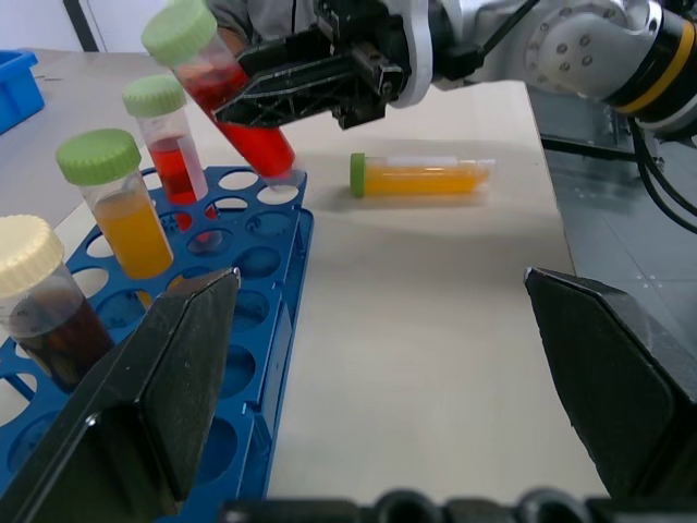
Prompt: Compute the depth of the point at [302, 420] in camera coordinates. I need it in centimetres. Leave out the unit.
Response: 21.7

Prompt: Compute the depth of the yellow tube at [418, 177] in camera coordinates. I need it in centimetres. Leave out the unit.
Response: 34.4

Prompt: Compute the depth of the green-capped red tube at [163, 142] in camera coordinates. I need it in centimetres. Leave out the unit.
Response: 25.6

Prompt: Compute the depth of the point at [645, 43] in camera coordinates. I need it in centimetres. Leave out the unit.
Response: 23.8

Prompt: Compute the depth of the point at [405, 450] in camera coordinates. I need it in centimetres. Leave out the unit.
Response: 20.4

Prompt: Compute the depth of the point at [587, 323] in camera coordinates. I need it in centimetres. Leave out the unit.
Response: 7.7

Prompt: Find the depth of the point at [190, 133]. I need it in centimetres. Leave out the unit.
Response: 26.6

